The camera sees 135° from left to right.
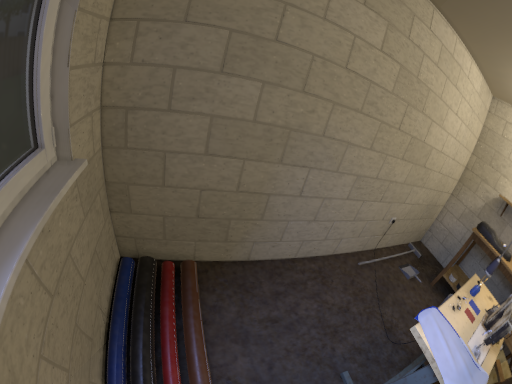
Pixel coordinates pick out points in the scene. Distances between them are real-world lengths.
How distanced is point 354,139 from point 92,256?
1.74m

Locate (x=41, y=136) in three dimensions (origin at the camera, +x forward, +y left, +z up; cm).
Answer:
(48.1, 75.6, 19.6)

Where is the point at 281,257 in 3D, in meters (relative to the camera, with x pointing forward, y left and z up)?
(1.854, -0.225, -0.579)

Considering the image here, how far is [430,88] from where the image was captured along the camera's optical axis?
1.23 metres

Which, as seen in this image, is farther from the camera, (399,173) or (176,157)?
(399,173)

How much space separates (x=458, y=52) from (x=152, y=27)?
94.74 inches

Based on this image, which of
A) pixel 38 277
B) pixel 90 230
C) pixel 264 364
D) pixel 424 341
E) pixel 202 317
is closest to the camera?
pixel 38 277

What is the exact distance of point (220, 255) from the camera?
5.405ft

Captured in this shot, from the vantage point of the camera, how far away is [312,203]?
1.57m

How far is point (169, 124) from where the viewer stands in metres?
1.01

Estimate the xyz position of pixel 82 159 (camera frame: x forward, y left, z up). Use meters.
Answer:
(0.686, 0.711, 0.133)

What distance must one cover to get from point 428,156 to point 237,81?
192.9cm

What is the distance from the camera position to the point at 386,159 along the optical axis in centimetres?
151.9

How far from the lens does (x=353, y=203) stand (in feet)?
5.57

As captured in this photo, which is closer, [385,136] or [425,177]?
[385,136]

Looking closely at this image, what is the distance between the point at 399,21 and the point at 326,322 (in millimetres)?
2201

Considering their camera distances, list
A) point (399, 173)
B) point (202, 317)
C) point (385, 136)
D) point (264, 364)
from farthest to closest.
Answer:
point (399, 173)
point (385, 136)
point (202, 317)
point (264, 364)

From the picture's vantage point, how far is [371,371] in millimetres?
1021

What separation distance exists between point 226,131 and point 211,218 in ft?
1.97

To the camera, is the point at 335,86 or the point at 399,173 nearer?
the point at 335,86

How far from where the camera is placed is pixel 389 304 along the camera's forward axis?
62.70 inches

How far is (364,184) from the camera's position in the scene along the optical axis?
1606 mm

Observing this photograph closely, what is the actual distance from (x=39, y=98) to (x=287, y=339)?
1.79 m
